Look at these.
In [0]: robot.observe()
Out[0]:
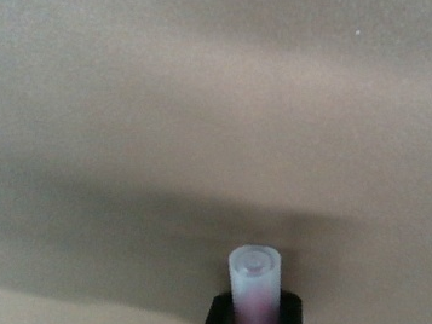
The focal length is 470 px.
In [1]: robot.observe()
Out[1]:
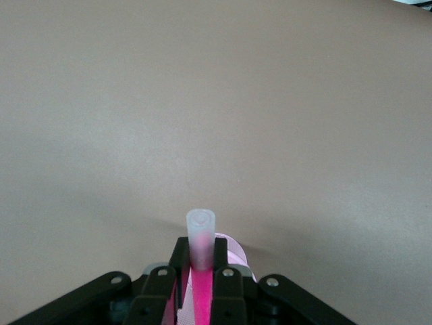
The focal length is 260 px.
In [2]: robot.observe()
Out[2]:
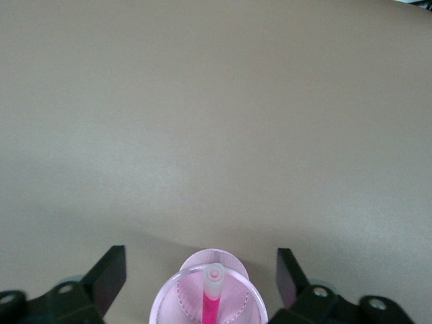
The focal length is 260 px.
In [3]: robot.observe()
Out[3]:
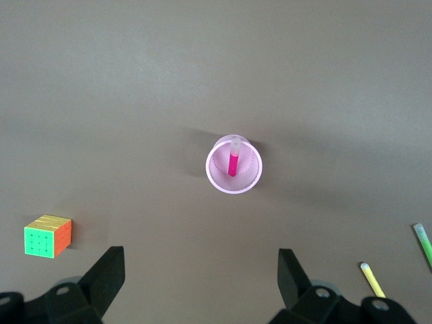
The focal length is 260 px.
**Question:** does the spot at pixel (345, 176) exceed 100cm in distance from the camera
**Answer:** no

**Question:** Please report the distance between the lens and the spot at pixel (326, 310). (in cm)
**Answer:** 9.4cm

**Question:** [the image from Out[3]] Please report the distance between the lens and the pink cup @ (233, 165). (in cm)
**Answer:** 45.6cm

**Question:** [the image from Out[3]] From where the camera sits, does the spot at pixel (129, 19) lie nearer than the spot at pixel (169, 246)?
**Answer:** yes

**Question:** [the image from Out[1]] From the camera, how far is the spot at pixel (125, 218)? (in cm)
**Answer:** 33.8cm

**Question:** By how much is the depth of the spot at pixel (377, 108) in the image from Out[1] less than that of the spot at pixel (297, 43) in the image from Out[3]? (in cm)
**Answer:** 12.7cm

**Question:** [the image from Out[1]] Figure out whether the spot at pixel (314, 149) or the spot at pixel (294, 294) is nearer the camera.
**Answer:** the spot at pixel (294, 294)

